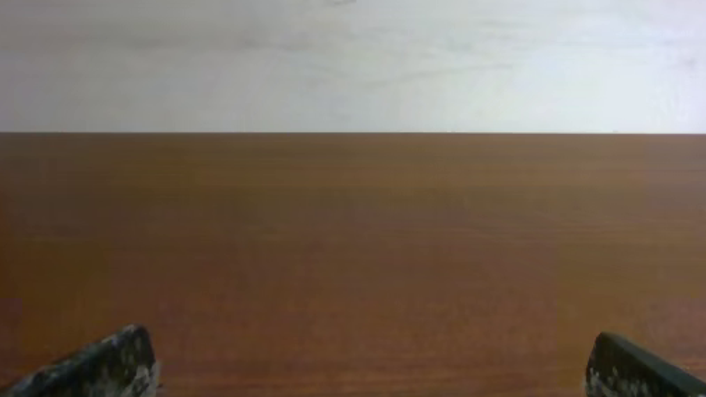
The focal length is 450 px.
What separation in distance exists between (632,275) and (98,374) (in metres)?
0.398

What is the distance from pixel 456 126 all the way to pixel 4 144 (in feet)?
1.988

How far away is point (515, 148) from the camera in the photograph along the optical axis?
0.577m

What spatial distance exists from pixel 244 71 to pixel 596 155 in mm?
463

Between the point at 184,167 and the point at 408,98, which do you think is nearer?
the point at 184,167

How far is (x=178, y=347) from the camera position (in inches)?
12.44

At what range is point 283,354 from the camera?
1.009 ft

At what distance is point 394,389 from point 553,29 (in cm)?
47.7

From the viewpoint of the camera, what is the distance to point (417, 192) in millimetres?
485

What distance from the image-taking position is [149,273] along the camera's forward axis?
38.4 centimetres

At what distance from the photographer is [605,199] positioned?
464mm

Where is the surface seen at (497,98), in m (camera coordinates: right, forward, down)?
(0.194, 0.592, -0.134)

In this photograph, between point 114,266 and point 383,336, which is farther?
point 114,266

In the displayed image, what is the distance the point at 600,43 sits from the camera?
0.549m

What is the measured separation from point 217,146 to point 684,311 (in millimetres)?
530

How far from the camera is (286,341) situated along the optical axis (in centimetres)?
31.7

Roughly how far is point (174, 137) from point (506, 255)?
0.468 meters

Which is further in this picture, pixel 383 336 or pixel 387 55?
pixel 387 55

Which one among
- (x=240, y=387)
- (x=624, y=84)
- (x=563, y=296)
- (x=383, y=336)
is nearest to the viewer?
(x=240, y=387)

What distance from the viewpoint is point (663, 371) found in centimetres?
7.2

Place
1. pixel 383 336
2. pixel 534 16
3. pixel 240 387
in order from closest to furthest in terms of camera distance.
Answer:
pixel 240 387, pixel 383 336, pixel 534 16

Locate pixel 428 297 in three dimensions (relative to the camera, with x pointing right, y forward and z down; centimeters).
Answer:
(5.9, 34.8, 7.7)

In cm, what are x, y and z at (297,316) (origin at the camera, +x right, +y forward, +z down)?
(-4.0, 33.6, 8.7)
